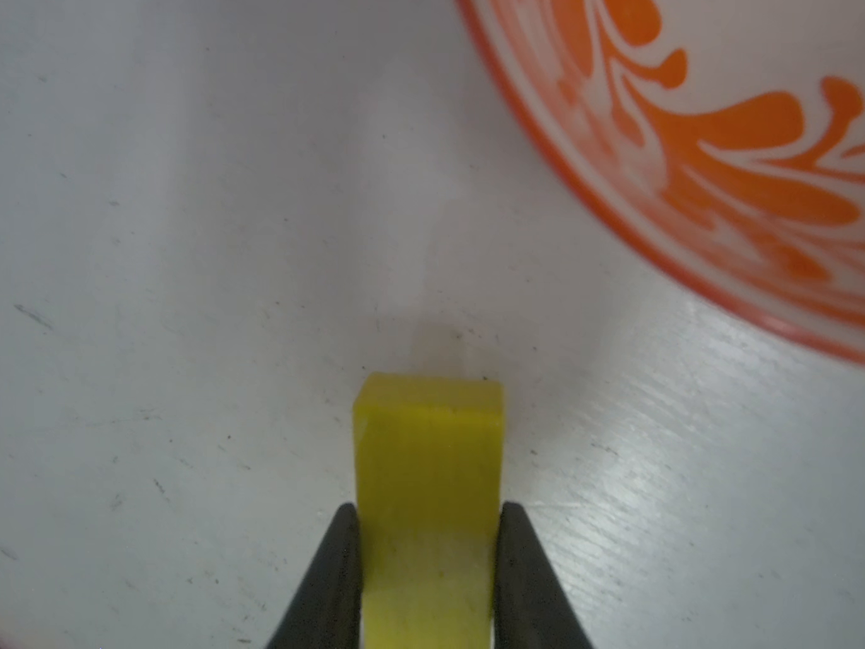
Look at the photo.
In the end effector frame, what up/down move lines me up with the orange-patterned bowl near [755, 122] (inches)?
up 3.0 inches
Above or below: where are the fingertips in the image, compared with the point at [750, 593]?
above
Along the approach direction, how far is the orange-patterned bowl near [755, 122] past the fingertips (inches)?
~1.0 inches
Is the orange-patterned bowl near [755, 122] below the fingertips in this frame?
no
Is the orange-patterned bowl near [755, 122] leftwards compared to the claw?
no
